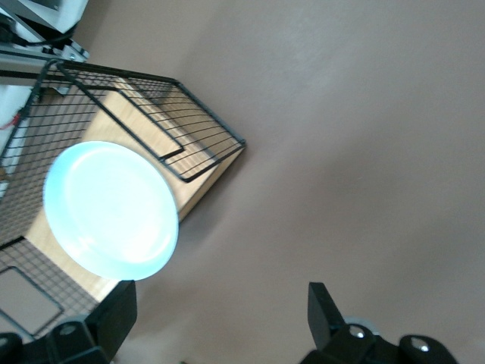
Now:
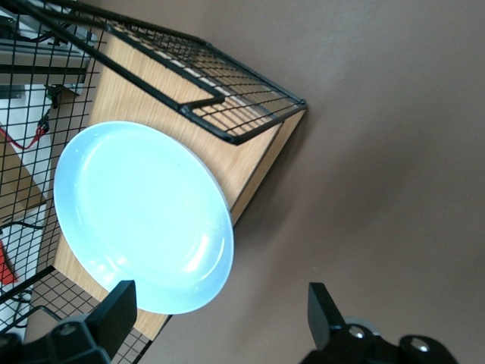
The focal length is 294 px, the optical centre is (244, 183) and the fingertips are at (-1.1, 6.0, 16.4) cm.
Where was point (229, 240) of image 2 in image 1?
[175, 233]
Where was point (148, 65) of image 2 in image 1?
[135, 114]
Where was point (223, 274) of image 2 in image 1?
[166, 255]
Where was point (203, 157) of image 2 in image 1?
[165, 175]
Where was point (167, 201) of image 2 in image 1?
[134, 201]
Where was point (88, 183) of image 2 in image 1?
[73, 182]
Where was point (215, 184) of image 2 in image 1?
[171, 194]
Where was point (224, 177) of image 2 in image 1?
[177, 190]
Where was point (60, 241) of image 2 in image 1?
[36, 218]
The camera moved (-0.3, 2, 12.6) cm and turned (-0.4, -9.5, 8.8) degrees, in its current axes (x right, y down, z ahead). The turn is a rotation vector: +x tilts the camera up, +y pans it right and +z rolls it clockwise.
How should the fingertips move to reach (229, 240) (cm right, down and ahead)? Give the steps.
Same point in image 1: (175, 233)
Lens distortion: small
With the camera's turn undone = (175, 233) rotated by (0.4, 9.5, -8.8) degrees = (233, 236)
Parallax in x = 233 - 229 = 4 px, too small to triangulate
Depth by eye: about 24.2 cm
Right of the camera = (x - centre x) * depth / focal length = (229 - 244) * 24.2 / 294 = -1.2 cm
Down from the camera = (y - centre y) * depth / focal length = (240 - 183) * 24.2 / 294 = 4.7 cm
From the fingertips = (right, down, depth) - fingertips = (-1.2, 4.7, 24.2) - (-1.1, 6.0, 16.4) = (-0.1, -1.3, 7.8) cm
Would closing now pinch that exact spot? no
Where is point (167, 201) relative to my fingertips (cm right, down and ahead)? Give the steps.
Same point in image 1: (134, 201)
Lens distortion: small
With the camera's turn undone = (134, 201) rotated by (0.4, 9.5, -8.8) degrees = (190, 210)
Parallax in x = 190 - 167 = 23 px
Pixels from centre = 190 - 244 = -54 px
Depth = (focal length * move right - pixels from centre * move ahead) / parallax = (294 * (-0.3) - (-54) * 12.6) / 23 = (-88.2 - (-680.4)) / 23 = 592.2 / 23 = 25.7 cm
Right of the camera = (x - centre x) * depth / focal length = (167 - 244) * 25.7 / 294 = -6.7 cm
Down from the camera = (y - centre y) * depth / focal length = (201 - 183) * 25.7 / 294 = 1.6 cm
From the fingertips = (right, down, depth) - fingertips = (-6.7, 1.6, 25.7) - (-1.1, 6.0, 16.4) = (-5.6, -4.4, 9.3) cm
Would closing now pinch that exact spot? no
